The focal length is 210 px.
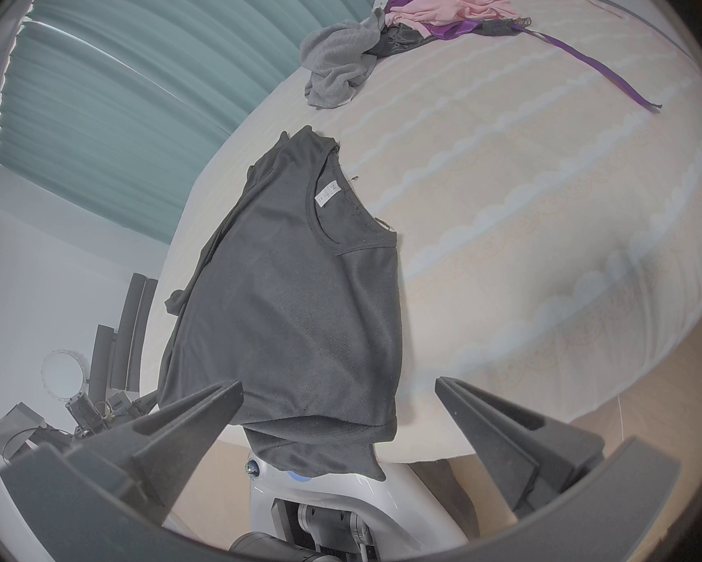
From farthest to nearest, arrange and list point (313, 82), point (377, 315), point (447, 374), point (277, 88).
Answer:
point (277, 88), point (313, 82), point (377, 315), point (447, 374)

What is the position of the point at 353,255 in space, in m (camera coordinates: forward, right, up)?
(0.185, 0.002, 0.022)

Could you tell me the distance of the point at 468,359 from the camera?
11.9 centimetres

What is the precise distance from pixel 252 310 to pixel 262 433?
13.9 centimetres

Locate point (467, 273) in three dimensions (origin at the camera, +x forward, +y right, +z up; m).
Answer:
(0.136, 0.079, 0.005)

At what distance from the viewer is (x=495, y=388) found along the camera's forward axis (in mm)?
106

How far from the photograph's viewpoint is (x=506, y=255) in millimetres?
124

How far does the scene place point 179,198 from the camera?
5.327ft

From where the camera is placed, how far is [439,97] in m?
0.197

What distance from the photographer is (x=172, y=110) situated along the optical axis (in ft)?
3.110

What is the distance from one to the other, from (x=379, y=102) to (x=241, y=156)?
20.96 inches

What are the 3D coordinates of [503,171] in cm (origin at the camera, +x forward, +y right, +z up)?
(13.7, 12.3, 8.5)

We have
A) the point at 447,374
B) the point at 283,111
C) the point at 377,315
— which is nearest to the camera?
the point at 447,374

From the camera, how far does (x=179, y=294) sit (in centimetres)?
43.3

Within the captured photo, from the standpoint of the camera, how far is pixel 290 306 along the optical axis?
0.207m

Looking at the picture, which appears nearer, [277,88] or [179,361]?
[179,361]

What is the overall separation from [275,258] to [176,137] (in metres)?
1.901

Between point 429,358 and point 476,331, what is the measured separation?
35mm

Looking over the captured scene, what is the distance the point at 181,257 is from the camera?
0.599m

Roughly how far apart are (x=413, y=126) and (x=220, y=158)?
3.422 feet

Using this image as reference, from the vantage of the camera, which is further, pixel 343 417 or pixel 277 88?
pixel 277 88

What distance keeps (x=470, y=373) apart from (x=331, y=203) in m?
0.205
